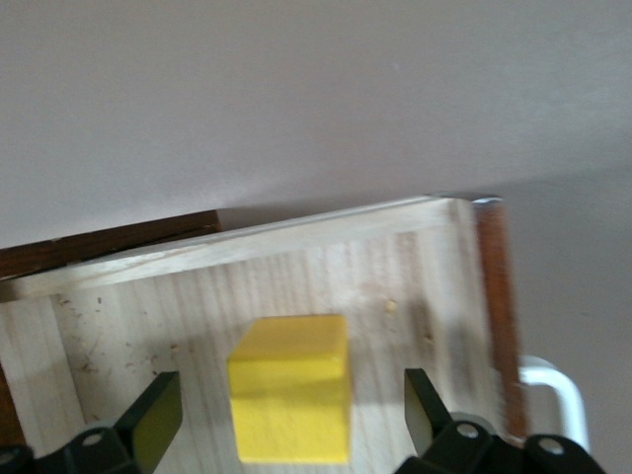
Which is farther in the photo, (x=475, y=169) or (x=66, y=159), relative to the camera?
(x=66, y=159)

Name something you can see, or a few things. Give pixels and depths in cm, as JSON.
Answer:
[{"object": "white U-shaped bar handle", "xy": [570, 396], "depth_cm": 16.4}]

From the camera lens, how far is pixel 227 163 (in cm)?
31.7

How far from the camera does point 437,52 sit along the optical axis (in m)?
0.274

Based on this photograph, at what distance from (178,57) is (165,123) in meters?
0.055

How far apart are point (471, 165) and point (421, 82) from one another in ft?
0.235

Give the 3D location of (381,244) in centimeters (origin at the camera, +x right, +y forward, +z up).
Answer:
(3.0, 18.1, -0.3)

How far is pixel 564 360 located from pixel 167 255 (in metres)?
0.299

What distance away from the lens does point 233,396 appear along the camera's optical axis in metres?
0.166

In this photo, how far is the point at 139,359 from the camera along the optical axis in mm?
218

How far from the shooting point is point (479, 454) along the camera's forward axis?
95 mm

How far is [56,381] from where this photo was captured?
0.680ft

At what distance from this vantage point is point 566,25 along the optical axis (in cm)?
25.7

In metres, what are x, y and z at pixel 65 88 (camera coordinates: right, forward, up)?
(-0.225, 0.336, 0.133)

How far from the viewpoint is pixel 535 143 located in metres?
0.272

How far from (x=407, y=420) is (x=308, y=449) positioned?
4.7 centimetres

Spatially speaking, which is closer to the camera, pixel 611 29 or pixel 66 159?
pixel 611 29

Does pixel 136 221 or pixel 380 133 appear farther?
pixel 136 221
